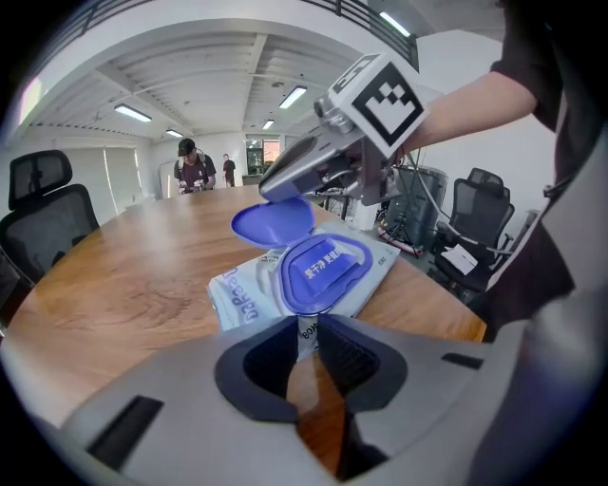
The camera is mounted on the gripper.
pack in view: True
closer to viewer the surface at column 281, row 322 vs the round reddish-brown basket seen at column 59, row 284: Round reddish-brown basket not found
